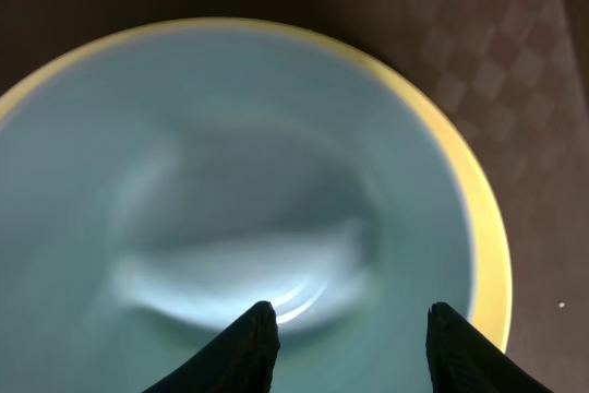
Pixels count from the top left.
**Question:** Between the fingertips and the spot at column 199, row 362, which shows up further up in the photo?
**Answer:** The fingertips.

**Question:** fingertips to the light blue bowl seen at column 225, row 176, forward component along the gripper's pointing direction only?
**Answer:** 1.7 in.

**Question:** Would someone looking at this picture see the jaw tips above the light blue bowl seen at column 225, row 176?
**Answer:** No.

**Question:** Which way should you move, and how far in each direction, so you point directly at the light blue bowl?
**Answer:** Left 1.7 in, then up 0.9 in.

